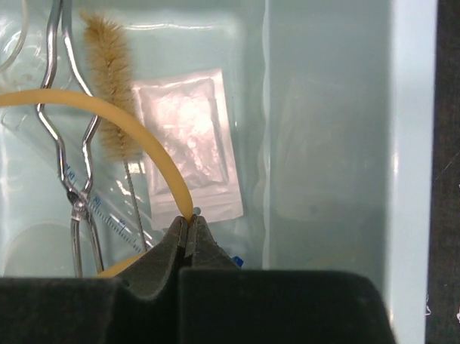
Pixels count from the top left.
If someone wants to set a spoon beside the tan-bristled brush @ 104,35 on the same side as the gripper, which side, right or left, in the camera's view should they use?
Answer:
Right
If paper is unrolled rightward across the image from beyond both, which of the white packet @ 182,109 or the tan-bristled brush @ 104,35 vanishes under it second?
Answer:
The white packet
